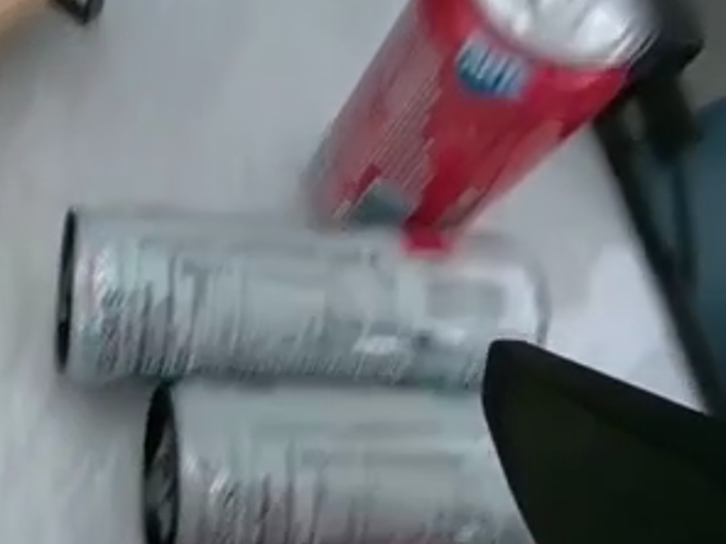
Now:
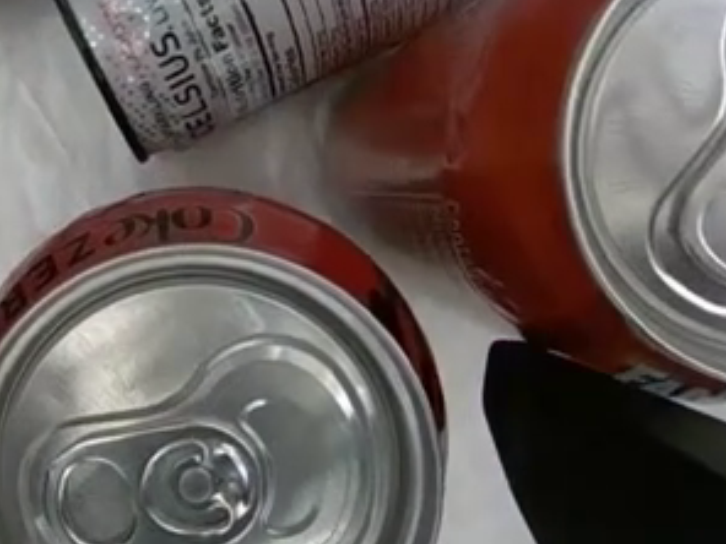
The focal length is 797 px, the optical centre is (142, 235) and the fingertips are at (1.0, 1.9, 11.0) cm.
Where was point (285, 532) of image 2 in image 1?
out of view
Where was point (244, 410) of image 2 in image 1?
out of view
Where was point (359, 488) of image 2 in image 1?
out of view
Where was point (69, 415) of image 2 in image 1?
out of view
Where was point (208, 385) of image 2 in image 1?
out of view
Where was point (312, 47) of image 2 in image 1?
out of view
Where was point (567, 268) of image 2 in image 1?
out of view
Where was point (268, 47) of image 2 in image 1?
[291, 536]
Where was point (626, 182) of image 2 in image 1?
out of view
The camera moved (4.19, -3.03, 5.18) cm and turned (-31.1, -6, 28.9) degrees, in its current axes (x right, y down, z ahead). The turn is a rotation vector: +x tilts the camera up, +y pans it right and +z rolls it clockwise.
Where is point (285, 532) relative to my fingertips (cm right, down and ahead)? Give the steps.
Match in image 1: out of view, so can't triangulate
Depth ≈ 9.1 cm
Right of the camera = (x − centre x) × depth ÷ focal length = (285 − 142) × 9.1 ÷ 797 = 1.6 cm
Down from the camera = (y − centre y) × depth ÷ focal length = (532 − 235) × 9.1 ÷ 797 = 3.4 cm
Offset = (right, down, depth) − fingertips = (1.6, 3.4, 9.1) − (1.0, 1.9, 11.0) = (0.6, 1.5, -1.9) cm
Between the fingers? yes
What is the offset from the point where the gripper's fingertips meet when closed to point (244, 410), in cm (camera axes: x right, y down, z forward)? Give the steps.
Match in image 1: out of view, so can't triangulate
Depth ≈ 9.0 cm
Right of the camera = (x − centre x) × depth ÷ focal length = (244 − 142) × 9.0 ÷ 797 = 1.2 cm
Down from the camera = (y − centre y) × depth ÷ focal length = (410 − 235) × 9.0 ÷ 797 = 2.0 cm
Offset = (right, down, depth) − fingertips = (1.2, 2.0, 9.0) − (1.0, 1.9, 11.0) = (0.2, 0.1, -2.0) cm
Between the fingers? yes
